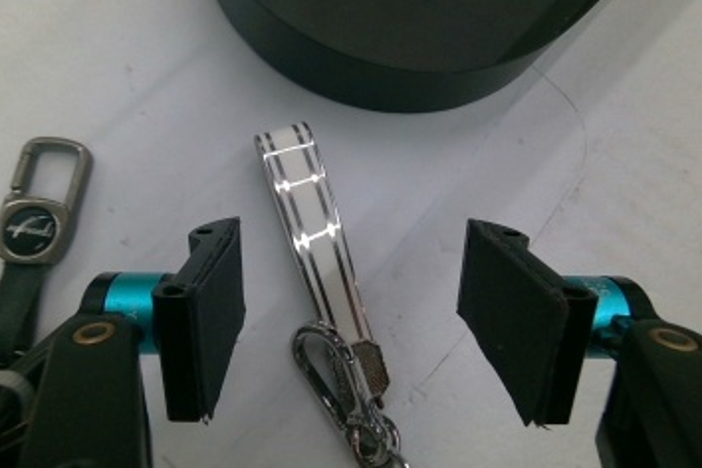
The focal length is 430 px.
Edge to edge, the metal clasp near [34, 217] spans 2.1 centimeters.
